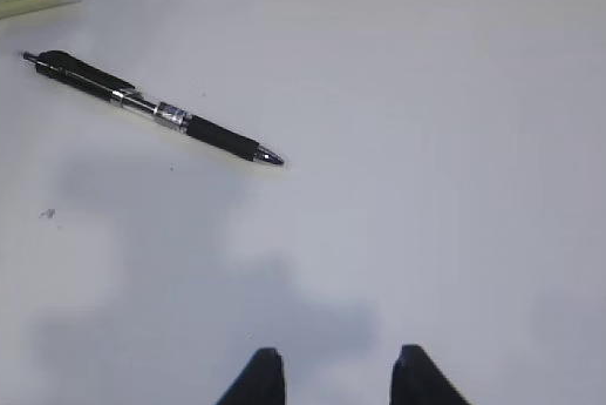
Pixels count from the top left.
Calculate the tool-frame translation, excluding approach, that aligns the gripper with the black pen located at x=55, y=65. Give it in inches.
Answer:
left by 5.6 in and up by 1.3 in
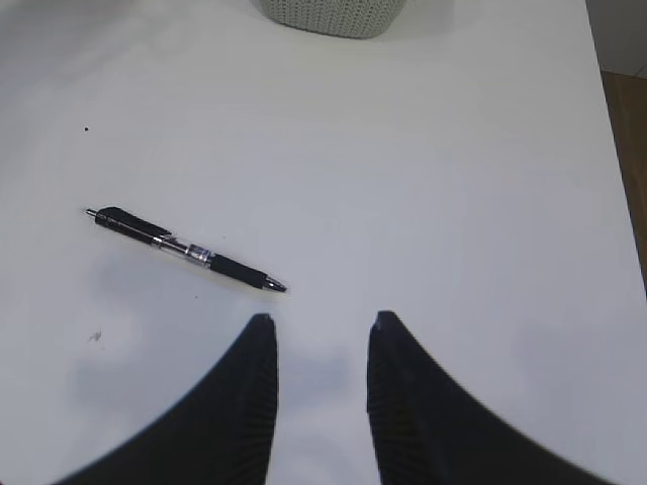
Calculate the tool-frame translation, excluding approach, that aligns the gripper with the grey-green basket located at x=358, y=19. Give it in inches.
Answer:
right by 1.6 in and up by 2.2 in
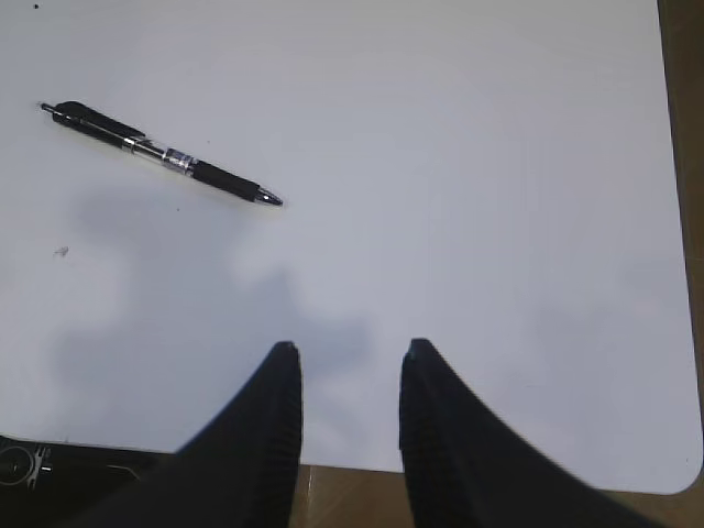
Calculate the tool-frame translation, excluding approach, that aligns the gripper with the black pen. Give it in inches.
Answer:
left by 6.0 in and up by 0.5 in
